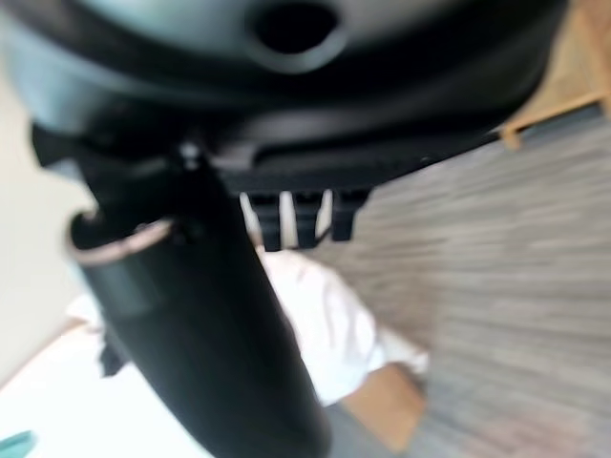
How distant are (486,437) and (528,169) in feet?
3.27

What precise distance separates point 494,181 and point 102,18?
1498mm

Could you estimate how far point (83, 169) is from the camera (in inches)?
1.90

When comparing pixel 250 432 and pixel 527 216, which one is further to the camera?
pixel 527 216

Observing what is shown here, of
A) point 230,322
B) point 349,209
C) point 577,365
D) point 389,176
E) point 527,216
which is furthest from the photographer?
point 527,216

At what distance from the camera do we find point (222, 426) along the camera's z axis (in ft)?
0.21

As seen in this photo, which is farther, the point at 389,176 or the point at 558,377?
the point at 558,377

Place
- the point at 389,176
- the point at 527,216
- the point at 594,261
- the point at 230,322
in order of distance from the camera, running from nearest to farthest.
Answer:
the point at 230,322 < the point at 389,176 < the point at 594,261 < the point at 527,216

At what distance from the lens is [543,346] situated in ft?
2.23

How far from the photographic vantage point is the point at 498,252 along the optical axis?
38.06 inches

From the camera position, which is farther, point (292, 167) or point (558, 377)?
point (558, 377)

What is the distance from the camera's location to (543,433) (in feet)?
1.87

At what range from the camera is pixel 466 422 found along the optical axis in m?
0.69

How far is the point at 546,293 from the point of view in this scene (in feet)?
2.50

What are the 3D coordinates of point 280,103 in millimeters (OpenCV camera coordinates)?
(-4, -24, 52)

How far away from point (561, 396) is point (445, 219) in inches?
33.23

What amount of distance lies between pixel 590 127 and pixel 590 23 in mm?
350

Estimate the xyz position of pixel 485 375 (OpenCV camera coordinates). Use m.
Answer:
(0.457, 0.347, 0.730)

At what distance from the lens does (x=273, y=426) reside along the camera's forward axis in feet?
0.23

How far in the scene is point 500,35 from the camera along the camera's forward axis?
0.149ft

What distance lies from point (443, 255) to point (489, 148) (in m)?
0.71

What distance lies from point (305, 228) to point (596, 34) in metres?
1.47

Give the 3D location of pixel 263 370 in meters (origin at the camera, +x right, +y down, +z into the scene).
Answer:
(-0.010, 0.030, 0.066)
